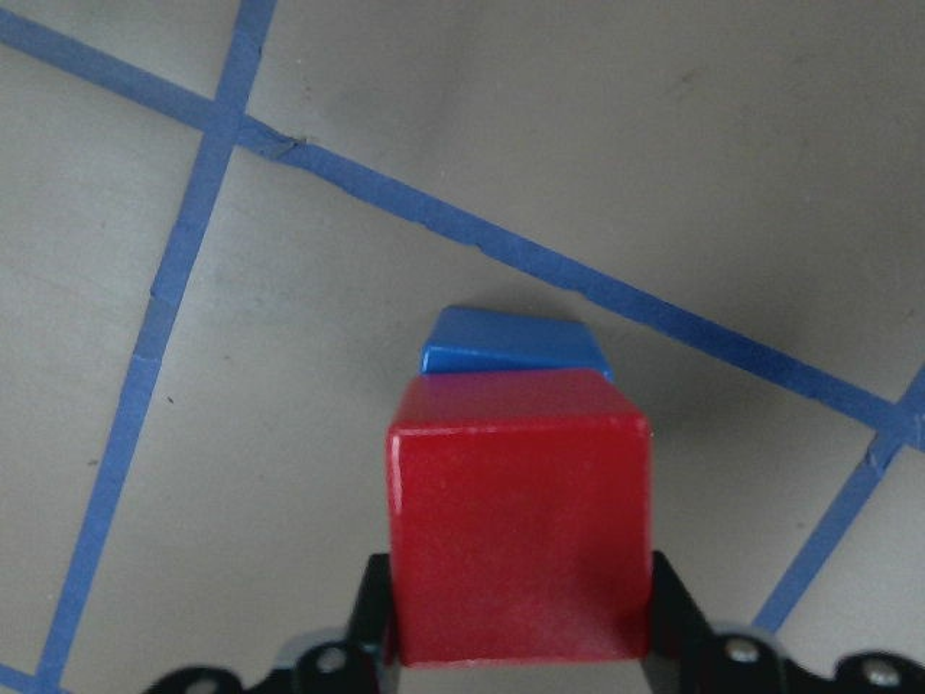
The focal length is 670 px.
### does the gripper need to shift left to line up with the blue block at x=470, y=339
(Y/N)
Y.

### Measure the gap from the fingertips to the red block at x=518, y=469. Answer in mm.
48 millimetres.

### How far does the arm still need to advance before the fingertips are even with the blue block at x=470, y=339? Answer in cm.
2.8 centimetres.

